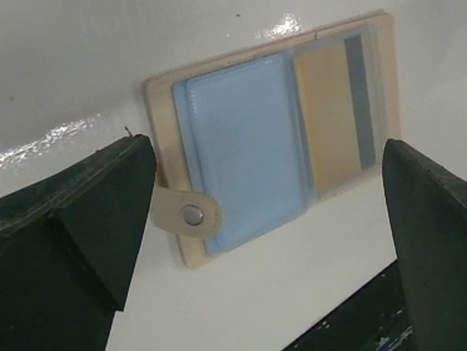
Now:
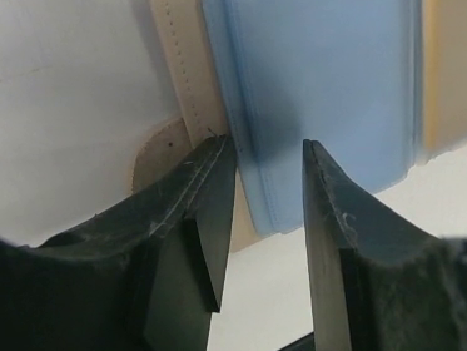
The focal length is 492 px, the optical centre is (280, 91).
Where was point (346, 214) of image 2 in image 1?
on the gripper
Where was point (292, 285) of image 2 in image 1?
[269, 299]
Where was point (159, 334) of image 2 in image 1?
on the gripper
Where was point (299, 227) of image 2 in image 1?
[265, 249]
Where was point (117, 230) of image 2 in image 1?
on the gripper
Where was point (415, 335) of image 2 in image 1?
on the gripper
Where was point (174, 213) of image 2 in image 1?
on the gripper
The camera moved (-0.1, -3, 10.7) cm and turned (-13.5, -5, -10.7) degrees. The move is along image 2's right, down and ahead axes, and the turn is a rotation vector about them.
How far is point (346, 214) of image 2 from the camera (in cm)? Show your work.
In image 1: it moves with the camera, so can't triangulate
Depth ≈ 8.6 cm
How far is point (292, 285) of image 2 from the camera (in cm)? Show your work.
In image 1: (269, 299)
Lens distortion: small
With the camera's turn undone = (269, 299) rotated by (13.5, 5, 10.7) degrees = (286, 172)
Shift in y = 172 - 285 = -113 px
Pixels from centre = 172 - 91 = 81 px
Depth = (focal length · move down - pixels from centre · move ahead) / shift = (492 · (-3) - 81 · 10.7) / (-113) = (-1476 - 866.7) / (-113) = -2342.7 / (-113) = 20.7 cm
